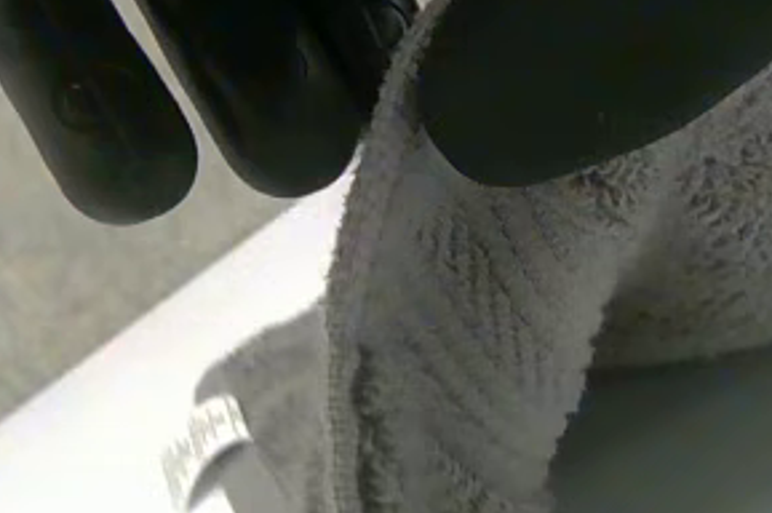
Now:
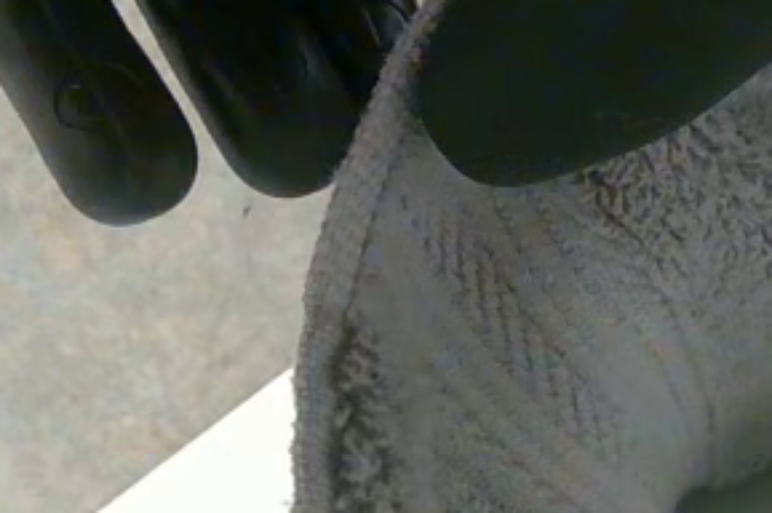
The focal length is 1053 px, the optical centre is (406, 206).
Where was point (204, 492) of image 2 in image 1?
[48, 441]
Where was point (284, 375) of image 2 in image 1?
[138, 321]
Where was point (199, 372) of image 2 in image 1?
[48, 320]
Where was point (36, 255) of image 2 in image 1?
out of view
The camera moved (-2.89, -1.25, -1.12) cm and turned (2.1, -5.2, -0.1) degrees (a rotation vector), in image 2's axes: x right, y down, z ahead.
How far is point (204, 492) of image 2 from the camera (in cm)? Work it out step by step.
Match in image 1: (48, 441)
Lens distortion: small
Corrected for the turn = (48, 441) rotated by (-2.1, 5.2, 0.1) degrees = (149, 475)
Disparity in x = 149 − 204 = -55 px
Pixels from centre = 149 − 406 = -257 px
Depth = (focal length × move right − pixels from centre × move ahead) ÷ disparity = (1053 × (-2.89) − (-257) × (-1.12)) ÷ (-55) = (-3043.17 − 287.84) ÷ (-55) = -3331.01 ÷ (-55) = 60.6 cm
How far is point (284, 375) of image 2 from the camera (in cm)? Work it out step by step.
Match in image 1: (138, 321)
Lens distortion: small
Corrected for the turn = (138, 321) rotated by (-2.1, 5.2, 0.1) degrees = (237, 357)
Disparity in x = 237 − 284 = -47 px
Pixels from centre = 237 − 406 = -169 px
Depth = (focal length × move right − pixels from centre × move ahead) ÷ disparity = (1053 × (-2.89) − (-169) × (-1.12)) ÷ (-47) = (-3043.17 − 189.28) ÷ (-47) = -3232.45 ÷ (-47) = 68.8 cm
